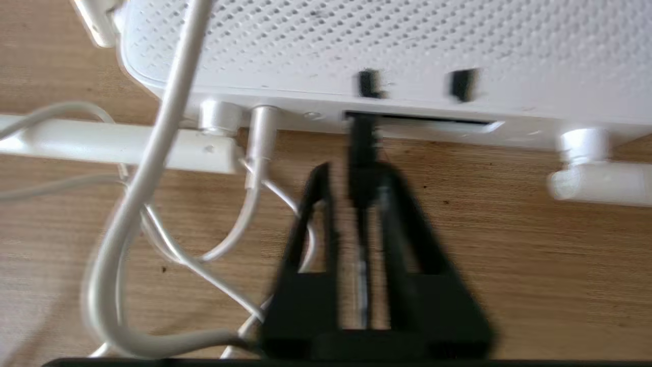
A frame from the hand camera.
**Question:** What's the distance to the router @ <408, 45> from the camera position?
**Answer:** approximately 11.7 cm

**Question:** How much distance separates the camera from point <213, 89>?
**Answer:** approximately 12.0 cm

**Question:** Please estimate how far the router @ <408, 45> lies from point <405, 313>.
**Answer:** approximately 9.0 cm

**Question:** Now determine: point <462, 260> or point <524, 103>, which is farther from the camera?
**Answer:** point <462, 260>

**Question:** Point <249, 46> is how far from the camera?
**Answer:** approximately 12.0 cm

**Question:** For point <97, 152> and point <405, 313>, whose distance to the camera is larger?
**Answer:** point <97, 152>

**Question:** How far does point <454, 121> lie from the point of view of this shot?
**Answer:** approximately 12.9 cm

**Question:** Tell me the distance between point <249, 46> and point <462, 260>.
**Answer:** approximately 12.3 cm

